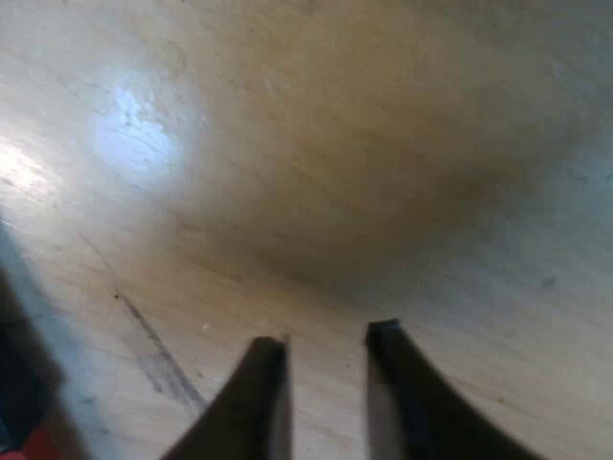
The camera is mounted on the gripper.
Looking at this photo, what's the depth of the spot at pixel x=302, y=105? 15.9 centimetres
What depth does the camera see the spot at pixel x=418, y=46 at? 15.8 centimetres
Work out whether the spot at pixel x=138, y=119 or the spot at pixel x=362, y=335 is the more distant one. the spot at pixel x=362, y=335
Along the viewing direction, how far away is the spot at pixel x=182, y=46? 15.1 centimetres
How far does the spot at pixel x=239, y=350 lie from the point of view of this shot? 17.8 centimetres
